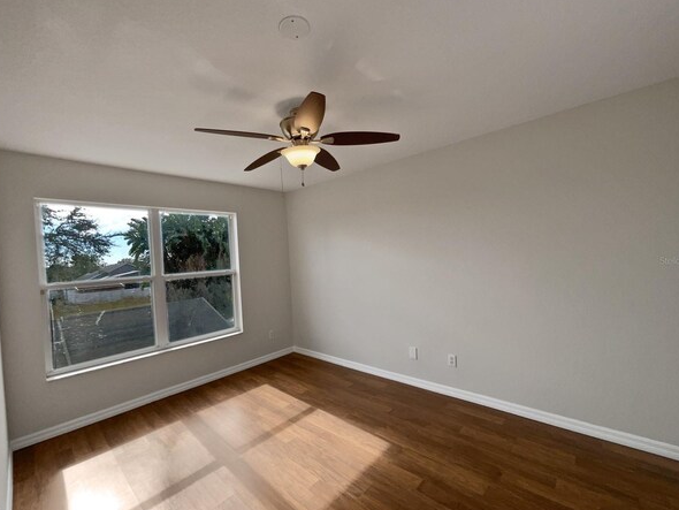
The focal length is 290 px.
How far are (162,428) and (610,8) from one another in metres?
3.97

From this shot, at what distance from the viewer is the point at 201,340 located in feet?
11.5

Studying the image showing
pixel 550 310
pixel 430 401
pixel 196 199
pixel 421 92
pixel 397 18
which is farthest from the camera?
pixel 196 199

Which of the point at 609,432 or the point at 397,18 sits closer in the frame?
the point at 397,18

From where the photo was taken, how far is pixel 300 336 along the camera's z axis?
14.5ft

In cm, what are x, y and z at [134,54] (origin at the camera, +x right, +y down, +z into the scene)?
(-98, -96, 141)

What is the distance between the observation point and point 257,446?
2262 mm

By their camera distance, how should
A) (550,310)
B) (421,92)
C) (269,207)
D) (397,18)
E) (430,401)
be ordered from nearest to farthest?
(397,18), (421,92), (550,310), (430,401), (269,207)

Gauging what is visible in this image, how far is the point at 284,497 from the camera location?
5.78ft

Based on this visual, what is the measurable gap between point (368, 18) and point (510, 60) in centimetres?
87

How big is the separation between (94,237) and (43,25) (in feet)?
7.01

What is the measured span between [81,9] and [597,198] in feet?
10.2

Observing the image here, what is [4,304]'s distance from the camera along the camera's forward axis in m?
2.30

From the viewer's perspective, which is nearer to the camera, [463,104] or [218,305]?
[463,104]

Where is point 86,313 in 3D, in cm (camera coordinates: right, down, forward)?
(-241, 56, 276)

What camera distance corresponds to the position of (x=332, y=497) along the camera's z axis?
5.73ft

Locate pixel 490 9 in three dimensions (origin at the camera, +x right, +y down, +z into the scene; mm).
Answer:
(651, -1054, 1300)

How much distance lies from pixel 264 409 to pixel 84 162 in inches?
113

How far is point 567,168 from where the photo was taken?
2.30 meters

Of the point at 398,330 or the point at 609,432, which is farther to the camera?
the point at 398,330

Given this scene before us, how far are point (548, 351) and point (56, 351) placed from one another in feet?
13.9

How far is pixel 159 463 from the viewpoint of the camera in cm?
209

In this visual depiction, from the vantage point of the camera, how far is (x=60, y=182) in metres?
2.59
